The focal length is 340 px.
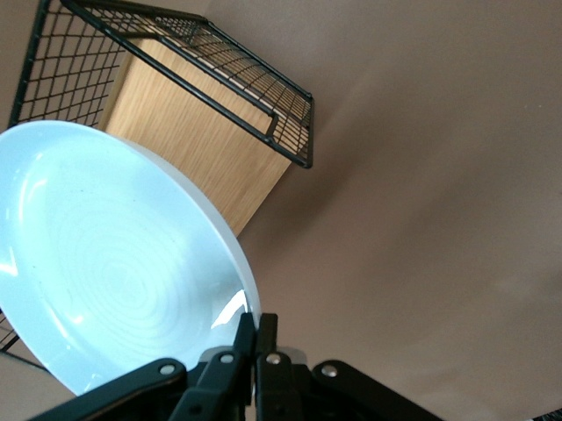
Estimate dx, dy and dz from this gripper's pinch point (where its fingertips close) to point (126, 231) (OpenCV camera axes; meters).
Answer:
(-0.071, -0.049, 0.012)

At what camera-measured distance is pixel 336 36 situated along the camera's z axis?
0.384 m

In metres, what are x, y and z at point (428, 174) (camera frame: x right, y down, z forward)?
(0.193, -0.049, 0.449)

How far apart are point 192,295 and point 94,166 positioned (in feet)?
0.262

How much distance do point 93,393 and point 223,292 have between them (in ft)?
0.247

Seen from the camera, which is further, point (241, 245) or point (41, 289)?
point (241, 245)

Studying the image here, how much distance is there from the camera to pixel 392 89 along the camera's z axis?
15.92 inches

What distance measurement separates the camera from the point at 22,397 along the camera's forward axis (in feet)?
2.541

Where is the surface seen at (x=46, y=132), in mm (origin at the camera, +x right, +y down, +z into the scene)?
(-104, -35, 148)

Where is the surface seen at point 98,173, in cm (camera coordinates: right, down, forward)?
(-8.8, -1.8, 16.1)

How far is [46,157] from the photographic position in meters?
0.163

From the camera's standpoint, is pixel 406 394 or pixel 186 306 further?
pixel 406 394

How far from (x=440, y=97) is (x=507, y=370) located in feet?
1.698

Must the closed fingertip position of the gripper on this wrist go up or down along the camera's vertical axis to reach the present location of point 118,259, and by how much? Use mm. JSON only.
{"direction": "up", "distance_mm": 34}

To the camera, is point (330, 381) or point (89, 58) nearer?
point (330, 381)

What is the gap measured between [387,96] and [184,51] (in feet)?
0.888

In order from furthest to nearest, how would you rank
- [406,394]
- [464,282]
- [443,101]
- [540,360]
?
[406,394]
[540,360]
[464,282]
[443,101]

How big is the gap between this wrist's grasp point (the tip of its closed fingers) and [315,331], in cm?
46.6

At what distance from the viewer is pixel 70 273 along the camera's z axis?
0.200m

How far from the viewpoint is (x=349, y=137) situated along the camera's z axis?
435 mm

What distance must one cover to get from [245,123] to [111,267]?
0.110 meters

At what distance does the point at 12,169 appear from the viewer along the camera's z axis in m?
0.167

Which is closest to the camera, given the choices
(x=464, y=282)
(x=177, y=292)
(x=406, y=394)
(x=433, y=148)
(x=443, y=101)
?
(x=177, y=292)

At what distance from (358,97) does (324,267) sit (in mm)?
258

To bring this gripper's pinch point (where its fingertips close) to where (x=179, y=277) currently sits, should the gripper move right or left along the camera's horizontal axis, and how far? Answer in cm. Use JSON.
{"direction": "left", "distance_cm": 4.3}

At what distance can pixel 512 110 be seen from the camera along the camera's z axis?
15.89 inches

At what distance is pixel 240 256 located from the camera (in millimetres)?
147
